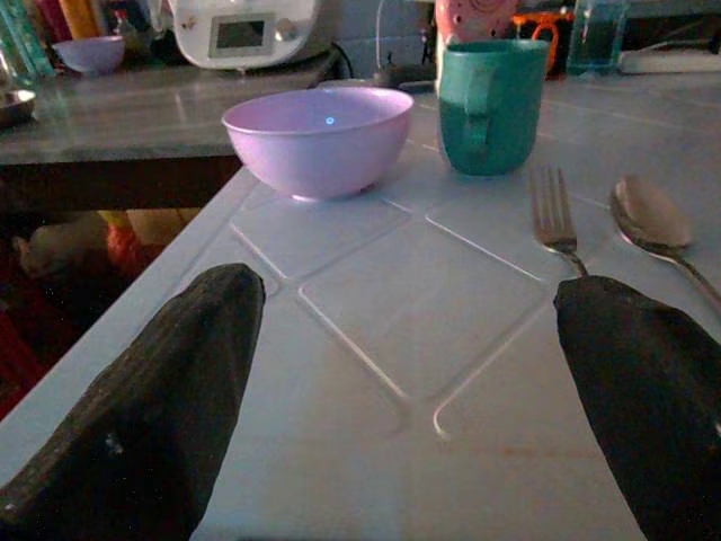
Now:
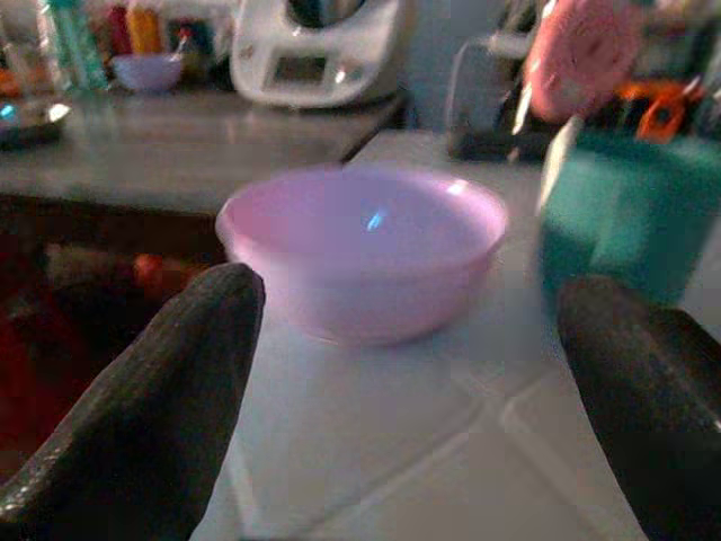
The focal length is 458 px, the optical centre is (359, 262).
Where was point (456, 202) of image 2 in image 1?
[382, 98]
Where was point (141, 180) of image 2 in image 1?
[124, 138]
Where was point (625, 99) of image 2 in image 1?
[518, 24]
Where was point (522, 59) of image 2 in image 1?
[433, 2]
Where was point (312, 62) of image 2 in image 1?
[251, 26]
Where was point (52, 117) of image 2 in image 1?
[23, 99]
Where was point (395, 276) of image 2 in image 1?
[343, 133]
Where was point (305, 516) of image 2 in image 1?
[309, 270]
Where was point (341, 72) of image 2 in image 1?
[279, 32]
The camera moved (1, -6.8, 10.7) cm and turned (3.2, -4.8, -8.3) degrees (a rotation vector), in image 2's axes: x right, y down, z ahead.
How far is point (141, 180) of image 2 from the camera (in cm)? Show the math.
Match in image 1: (124, 138)
Lens distortion: small
Corrected for the turn = (124, 138) rotated by (-3.2, 4.8, 8.3) degrees = (191, 141)
Parallax in x = 191 - 141 = 50 px
Pixels from centre = 191 - 359 = -168 px
Depth = (focal length * move right - pixels from centre * move ahead) / parallax = (458 * 1 - (-168) * 10.7) / 50 = (458 - (-1797.6)) / 50 = 2255.6 / 50 = 45.1 cm
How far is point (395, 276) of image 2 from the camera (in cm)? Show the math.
Match in image 1: (343, 133)
Lens distortion: small
Corrected for the turn = (343, 133) rotated by (-3.2, 4.8, 8.3) degrees = (398, 162)
Parallax in y = 162 - 276 = -114 px
Pixels from centre = 162 - 262 = -100 px
Depth = (focal length * move down - pixels from centre * move ahead) / parallax = (458 * (-6.8) - (-100) * 10.7) / (-114) = (-3114.4 - (-1070)) / (-114) = -2044.4 / (-114) = 17.9 cm
